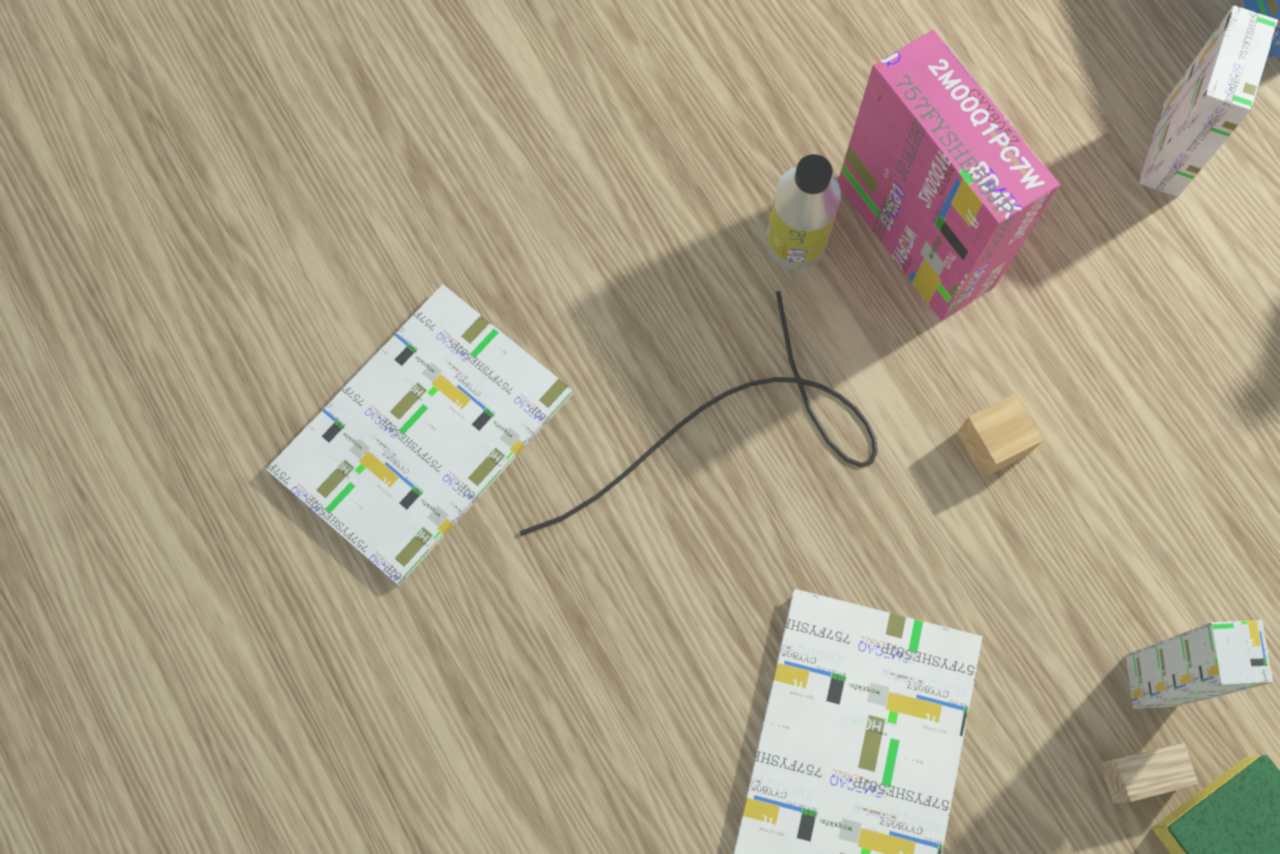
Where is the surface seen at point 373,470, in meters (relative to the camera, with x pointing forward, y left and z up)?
(1.195, 0.229, -0.037)

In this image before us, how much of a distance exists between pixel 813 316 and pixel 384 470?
403 mm

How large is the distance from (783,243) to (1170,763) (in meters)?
0.531

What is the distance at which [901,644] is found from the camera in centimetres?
115.0

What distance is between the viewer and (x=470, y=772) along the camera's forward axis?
3.725 feet

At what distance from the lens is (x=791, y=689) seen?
1.140 m

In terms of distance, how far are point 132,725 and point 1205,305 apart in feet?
3.275

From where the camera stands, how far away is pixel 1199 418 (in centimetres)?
122.2

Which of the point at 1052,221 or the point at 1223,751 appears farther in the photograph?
the point at 1052,221

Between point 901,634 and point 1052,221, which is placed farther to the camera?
point 1052,221

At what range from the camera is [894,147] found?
3.722ft

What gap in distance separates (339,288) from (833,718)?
1.886 ft

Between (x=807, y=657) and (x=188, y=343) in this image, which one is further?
(x=188, y=343)

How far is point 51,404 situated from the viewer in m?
1.225

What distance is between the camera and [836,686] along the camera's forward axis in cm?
114.0

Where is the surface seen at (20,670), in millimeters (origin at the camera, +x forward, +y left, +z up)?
(1159, 516, -203)

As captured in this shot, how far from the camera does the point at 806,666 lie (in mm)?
1145
